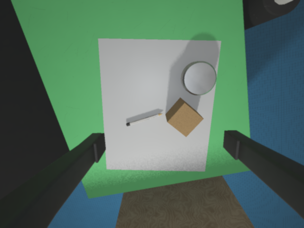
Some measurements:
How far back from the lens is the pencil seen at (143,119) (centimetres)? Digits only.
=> 47.1
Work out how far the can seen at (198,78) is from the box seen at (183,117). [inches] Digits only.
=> 4.1
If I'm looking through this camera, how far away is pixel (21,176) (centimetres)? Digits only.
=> 62.3
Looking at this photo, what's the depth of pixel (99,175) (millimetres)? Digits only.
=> 535
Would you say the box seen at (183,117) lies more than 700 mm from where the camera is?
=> nope
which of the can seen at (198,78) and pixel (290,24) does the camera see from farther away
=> pixel (290,24)
